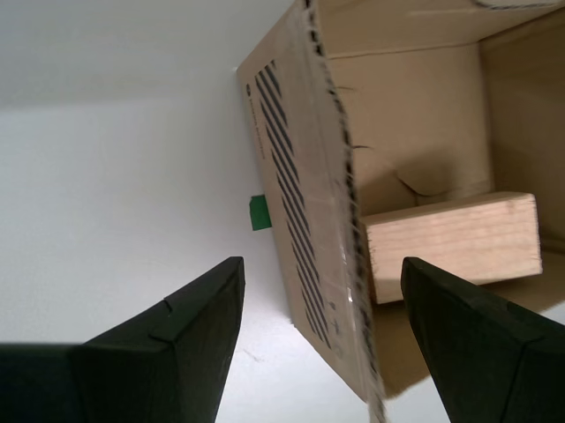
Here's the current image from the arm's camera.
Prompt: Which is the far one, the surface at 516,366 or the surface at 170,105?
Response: The surface at 170,105

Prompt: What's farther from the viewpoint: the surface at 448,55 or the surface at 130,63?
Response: The surface at 448,55

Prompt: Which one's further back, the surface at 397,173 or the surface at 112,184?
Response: The surface at 397,173

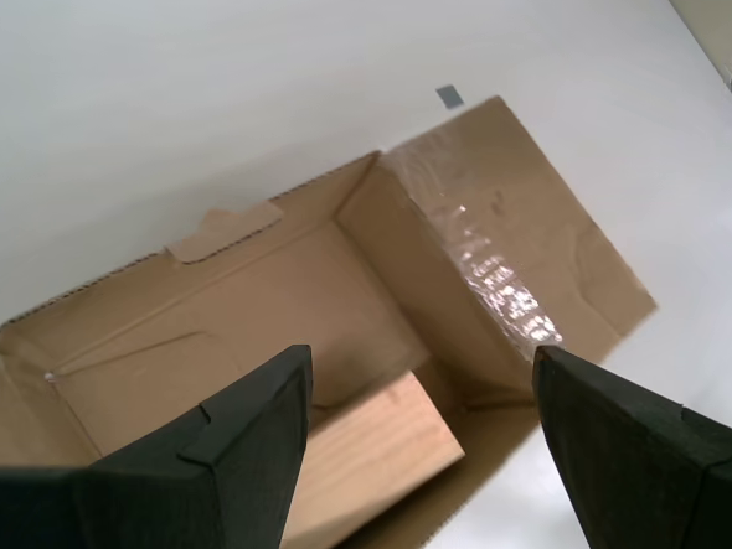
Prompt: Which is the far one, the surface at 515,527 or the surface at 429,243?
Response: The surface at 515,527

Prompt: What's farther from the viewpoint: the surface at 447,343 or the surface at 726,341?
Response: The surface at 726,341

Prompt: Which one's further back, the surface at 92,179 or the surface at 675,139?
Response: The surface at 675,139

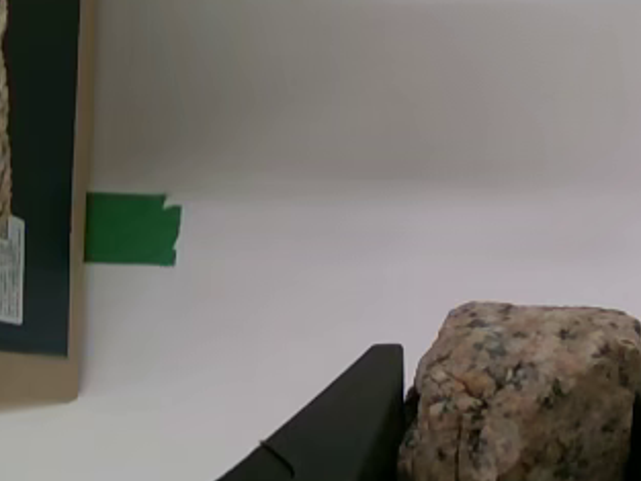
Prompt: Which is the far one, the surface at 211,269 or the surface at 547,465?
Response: The surface at 211,269

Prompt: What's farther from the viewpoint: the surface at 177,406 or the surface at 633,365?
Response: The surface at 177,406

